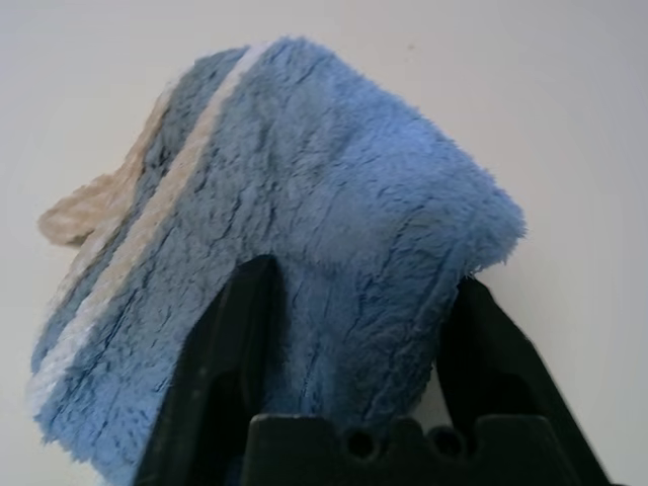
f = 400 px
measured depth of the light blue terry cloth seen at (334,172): 4.0 inches.
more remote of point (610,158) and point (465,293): Point (610,158).
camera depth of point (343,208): 3.8 inches.
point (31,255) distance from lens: 5.1 inches.
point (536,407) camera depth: 2.6 inches.
